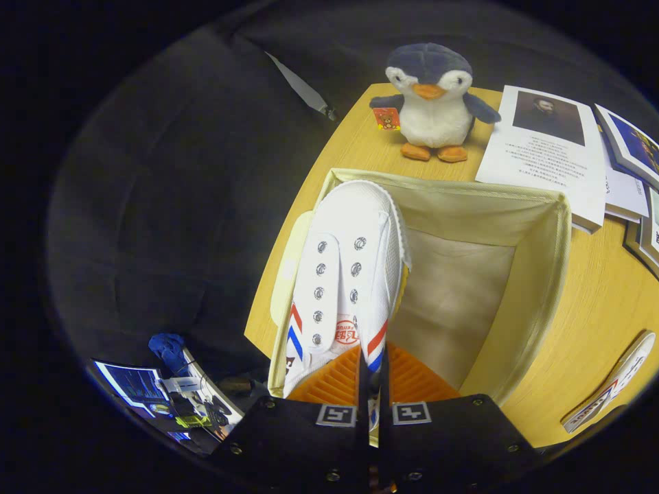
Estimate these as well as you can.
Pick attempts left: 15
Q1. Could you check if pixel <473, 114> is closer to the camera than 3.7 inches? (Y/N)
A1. N

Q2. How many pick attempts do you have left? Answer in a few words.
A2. 15 pick attempts

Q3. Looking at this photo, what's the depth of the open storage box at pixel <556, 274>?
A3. Around 3.4 inches

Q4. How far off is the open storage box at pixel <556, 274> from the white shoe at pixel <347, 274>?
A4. Around 5.4 inches

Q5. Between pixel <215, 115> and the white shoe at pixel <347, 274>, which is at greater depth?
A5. Pixel <215, 115>

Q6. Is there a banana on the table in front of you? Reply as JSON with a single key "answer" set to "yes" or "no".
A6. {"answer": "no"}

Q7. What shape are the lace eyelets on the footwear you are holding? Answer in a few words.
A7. Round

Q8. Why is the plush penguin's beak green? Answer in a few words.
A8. It's not green; it's orange.

